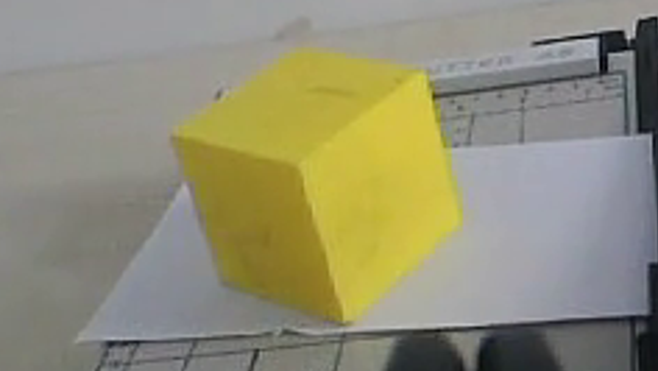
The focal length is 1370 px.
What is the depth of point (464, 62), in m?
0.570
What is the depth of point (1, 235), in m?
0.609
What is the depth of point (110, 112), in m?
0.702
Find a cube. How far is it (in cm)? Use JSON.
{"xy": [322, 177], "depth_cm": 41.5}
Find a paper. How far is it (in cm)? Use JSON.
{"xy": [556, 244], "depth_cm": 45.1}
